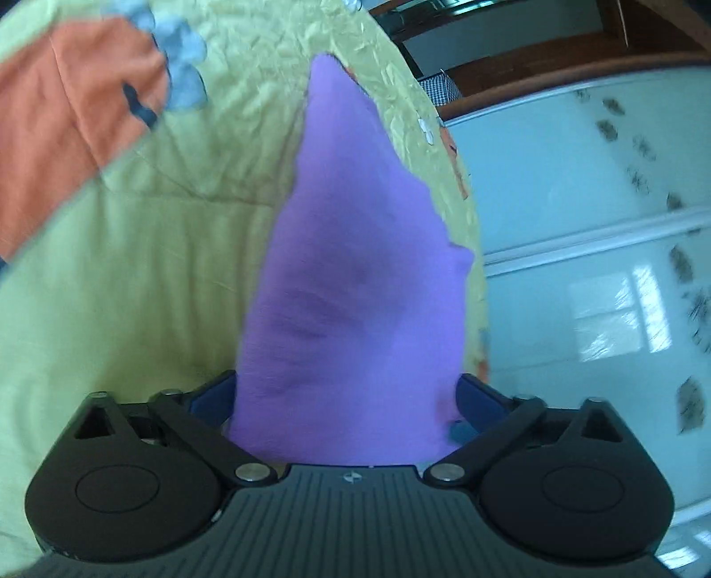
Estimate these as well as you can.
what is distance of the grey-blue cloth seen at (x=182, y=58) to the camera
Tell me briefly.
It's roughly 12 centimetres from the lens.
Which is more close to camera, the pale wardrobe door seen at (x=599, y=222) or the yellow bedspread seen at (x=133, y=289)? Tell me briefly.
The yellow bedspread is closest.
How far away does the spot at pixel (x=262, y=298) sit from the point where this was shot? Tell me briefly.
Around 16 centimetres.
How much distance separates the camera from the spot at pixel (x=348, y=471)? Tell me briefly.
Looks like 6 centimetres.
